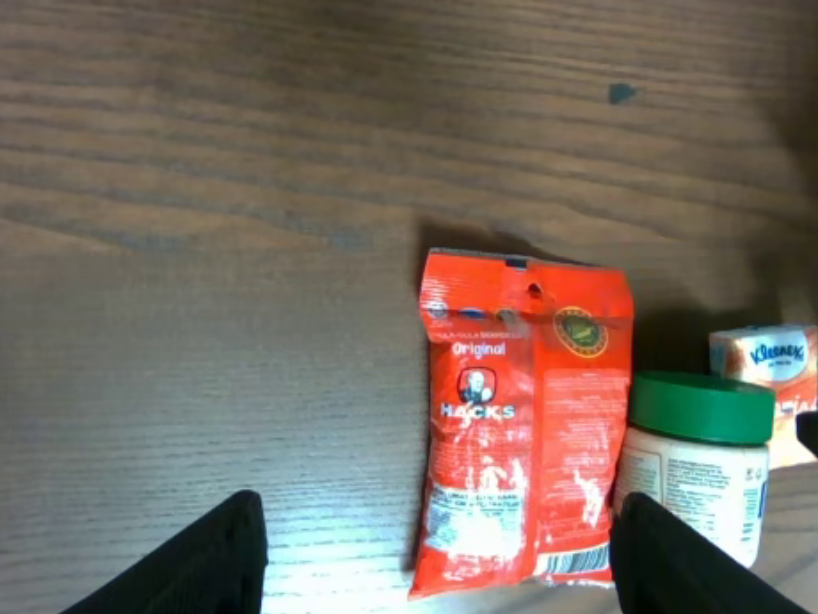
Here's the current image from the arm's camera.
### Would a coin placed midway between the red foil snack pouch and the green lid be on the right of the green lid in the photo?
No.

### Camera's-eye view: which sideways move, left or right, would carry the gripper clear of the green lid?
Left.

### Looking through the wrist camera, on which side of the gripper would you find the red foil snack pouch: left or right?
Right.

